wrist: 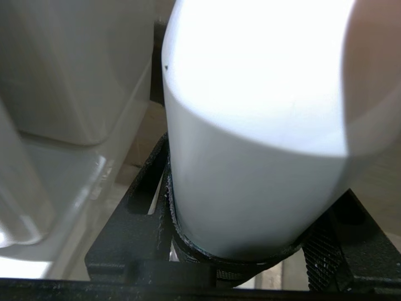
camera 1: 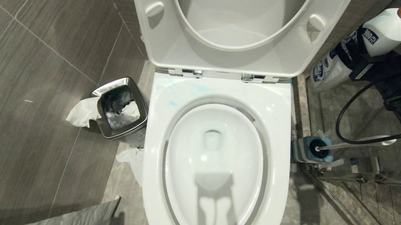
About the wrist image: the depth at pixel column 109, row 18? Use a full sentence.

Along the camera's viewing axis, pixel column 109, row 18 is 0.205 metres out.

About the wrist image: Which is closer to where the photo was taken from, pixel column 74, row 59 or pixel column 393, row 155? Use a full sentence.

The nearer to the camera, of pixel column 74, row 59 and pixel column 393, row 155, is pixel column 74, row 59.

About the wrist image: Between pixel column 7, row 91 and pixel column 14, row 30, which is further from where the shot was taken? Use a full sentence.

In terms of distance to the camera, between pixel column 14, row 30 and pixel column 7, row 91 the larger belongs to pixel column 7, row 91.

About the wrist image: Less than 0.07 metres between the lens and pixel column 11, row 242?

no

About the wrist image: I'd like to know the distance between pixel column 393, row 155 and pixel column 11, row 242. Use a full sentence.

Measured point to point, pixel column 393, row 155 and pixel column 11, row 242 are 0.607 metres apart.

